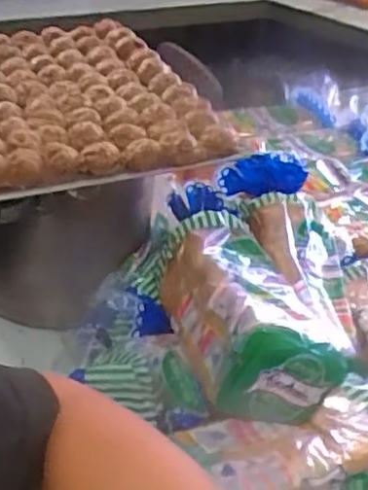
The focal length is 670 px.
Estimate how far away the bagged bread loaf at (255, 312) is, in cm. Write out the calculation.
Edges: (208, 228), (300, 421)
Real span ≈ 24.9 cm
Span in pixels = √((300 - 208)² + (421 - 228)²) = 214 px
Depth = focal length × real span / span in pixels = 670 × 24.9 / 214 = 78.0 cm
